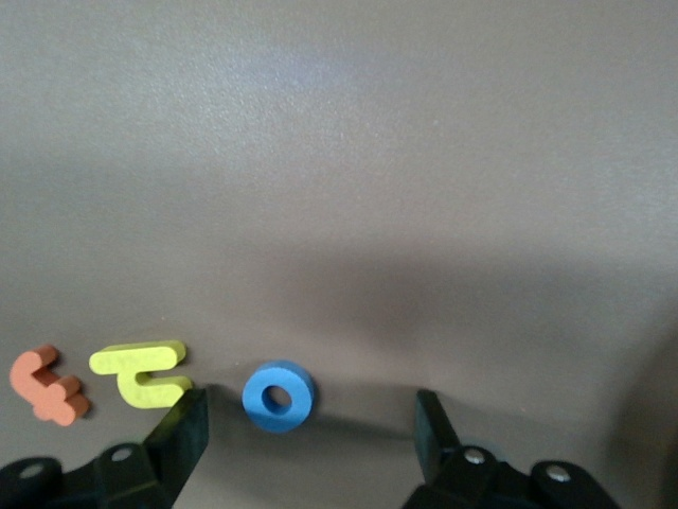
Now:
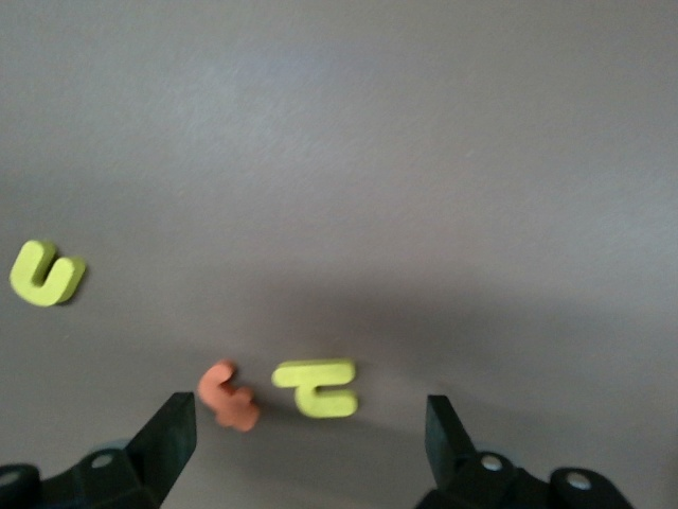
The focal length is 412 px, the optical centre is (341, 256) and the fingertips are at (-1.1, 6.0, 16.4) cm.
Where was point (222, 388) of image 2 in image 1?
[37, 378]
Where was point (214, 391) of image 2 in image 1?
[27, 381]
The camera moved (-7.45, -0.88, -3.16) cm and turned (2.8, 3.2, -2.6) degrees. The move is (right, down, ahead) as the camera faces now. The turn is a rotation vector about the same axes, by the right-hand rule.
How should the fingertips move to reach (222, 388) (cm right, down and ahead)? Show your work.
In image 1: (37, 378)
Lens distortion: small
Without the rotation = (37, 378) rotated by (-2.8, -3.2, 2.6) degrees = (-11, 391)
Shift in x = -11 - 222 = -233 px
Pixels from centre = -11 - 341 = -352 px
Depth = (focal length * move right - pixels from centre * move ahead) / shift = (412 * (-7.45) - (-352) * (-3.16)) / (-233) = (-3069.4 - 1112.32) / (-233) = -4181.72 / (-233) = 17.9 cm
Right of the camera = (x - centre x) * depth / focal length = (222 - 341) * 17.9 / 412 = -5.2 cm
Down from the camera = (y - centre y) * depth / focal length = (388 - 256) * 17.9 / 412 = 5.7 cm
From the fingertips = (right, down, depth) - fingertips = (-5.2, 5.7, 17.9) - (-1.1, 6.0, 16.4) = (-4.1, -0.3, 1.5) cm
Between the fingers? no
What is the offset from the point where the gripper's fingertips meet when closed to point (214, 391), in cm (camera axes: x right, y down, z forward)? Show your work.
In image 1: (27, 381)
Lens distortion: small
Without the rotation = (27, 381) rotated by (-2.8, -3.2, 2.6) degrees = (-23, 394)
Shift in x = -23 - 214 = -237 px
Pixels from centre = -23 - 341 = -364 px
Depth = (focal length * move right - pixels from centre * move ahead) / shift = (412 * (-7.45) - (-364) * (-3.16)) / (-237) = (-3069.4 - 1150.24) / (-237) = -4219.64 / (-237) = 17.8 cm
Right of the camera = (x - centre x) * depth / focal length = (214 - 341) * 17.8 / 412 = -5.5 cm
Down from the camera = (y - centre y) * depth / focal length = (391 - 256) * 17.8 / 412 = 5.8 cm
From the fingertips = (right, down, depth) - fingertips = (-5.5, 5.8, 17.8) - (-1.1, 6.0, 16.4) = (-4.4, -0.2, 1.4) cm
Between the fingers? maybe
